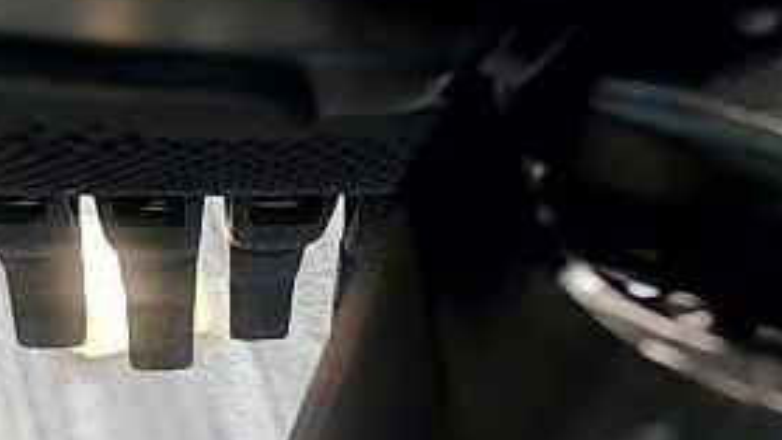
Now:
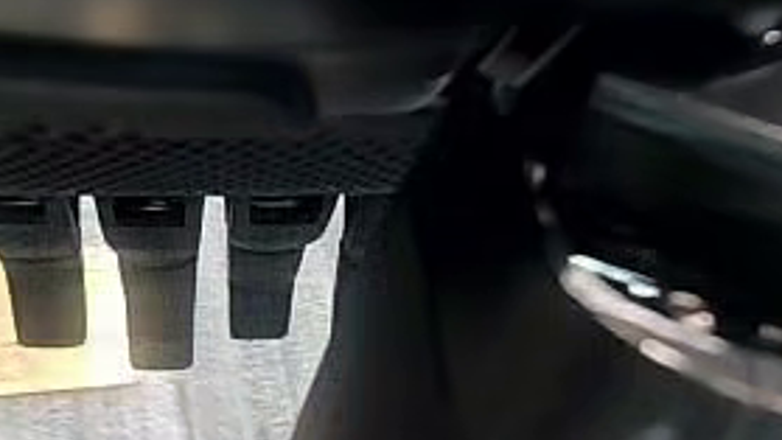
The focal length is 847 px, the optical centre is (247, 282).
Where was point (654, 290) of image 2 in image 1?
on the gripper
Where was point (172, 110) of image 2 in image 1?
on the gripper
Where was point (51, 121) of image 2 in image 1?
on the gripper
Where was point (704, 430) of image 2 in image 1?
on the gripper
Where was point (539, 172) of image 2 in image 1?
on the gripper
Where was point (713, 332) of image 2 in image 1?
on the gripper
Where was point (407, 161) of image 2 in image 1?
on the gripper
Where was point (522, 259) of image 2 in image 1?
on the gripper
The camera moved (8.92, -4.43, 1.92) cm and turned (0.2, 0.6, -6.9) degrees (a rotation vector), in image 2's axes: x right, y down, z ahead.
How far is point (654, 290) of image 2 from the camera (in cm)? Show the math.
Match in image 1: it moves with the camera, so can't triangulate
Depth ~ 6.6 cm
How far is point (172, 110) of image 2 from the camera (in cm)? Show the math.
Match in image 1: it moves with the camera, so can't triangulate
Depth ~ 6.6 cm
